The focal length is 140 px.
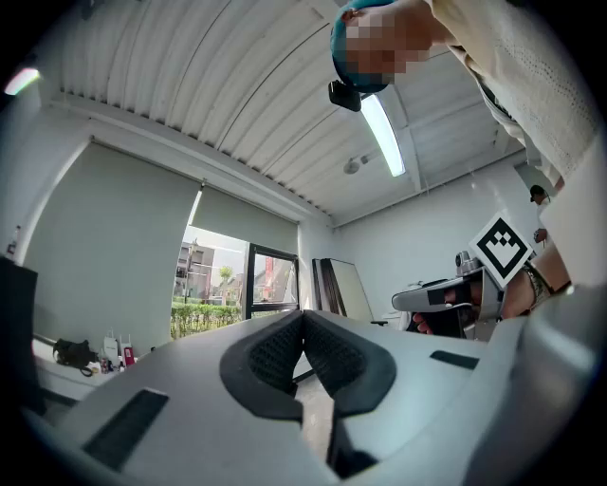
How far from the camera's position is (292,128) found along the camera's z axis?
4.858ft

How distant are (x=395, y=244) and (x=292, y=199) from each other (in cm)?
214.2

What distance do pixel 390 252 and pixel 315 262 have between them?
148.9cm

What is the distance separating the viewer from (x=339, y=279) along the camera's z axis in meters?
2.274

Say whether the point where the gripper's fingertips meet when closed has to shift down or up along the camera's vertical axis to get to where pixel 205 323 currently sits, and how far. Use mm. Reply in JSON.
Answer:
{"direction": "down", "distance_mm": 878}

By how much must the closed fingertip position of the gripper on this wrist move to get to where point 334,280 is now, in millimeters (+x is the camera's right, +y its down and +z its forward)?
(486, 571, 2117)

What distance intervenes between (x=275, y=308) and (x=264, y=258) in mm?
781

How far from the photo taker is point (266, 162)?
6.305ft

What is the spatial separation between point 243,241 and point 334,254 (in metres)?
1.982

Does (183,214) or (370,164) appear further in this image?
(370,164)

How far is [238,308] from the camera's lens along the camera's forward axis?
1669 millimetres

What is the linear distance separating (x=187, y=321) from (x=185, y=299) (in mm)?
241

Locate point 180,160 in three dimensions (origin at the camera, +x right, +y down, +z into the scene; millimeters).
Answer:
(-1481, -976, 1274)

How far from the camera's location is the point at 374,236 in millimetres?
2834

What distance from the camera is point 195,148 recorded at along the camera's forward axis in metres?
1.336

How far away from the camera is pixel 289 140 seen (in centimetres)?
163.9

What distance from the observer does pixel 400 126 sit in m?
1.340

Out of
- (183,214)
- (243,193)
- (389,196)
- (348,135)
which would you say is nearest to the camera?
(183,214)

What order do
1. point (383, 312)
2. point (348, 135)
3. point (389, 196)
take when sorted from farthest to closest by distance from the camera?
point (389, 196) → point (383, 312) → point (348, 135)

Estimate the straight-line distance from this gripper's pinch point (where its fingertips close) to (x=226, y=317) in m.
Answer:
1.911

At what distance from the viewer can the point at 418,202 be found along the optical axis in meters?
2.333

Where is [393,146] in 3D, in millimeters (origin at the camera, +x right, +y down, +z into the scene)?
(1032, -1097, 1314)

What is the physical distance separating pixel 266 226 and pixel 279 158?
1073 millimetres

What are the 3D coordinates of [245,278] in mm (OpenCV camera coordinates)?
(-785, 498, 1816)

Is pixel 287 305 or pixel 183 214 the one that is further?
pixel 287 305

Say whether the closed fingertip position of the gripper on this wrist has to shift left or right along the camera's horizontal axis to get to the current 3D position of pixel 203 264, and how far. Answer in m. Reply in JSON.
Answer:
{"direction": "left", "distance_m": 1.198}

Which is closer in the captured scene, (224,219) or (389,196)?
(224,219)
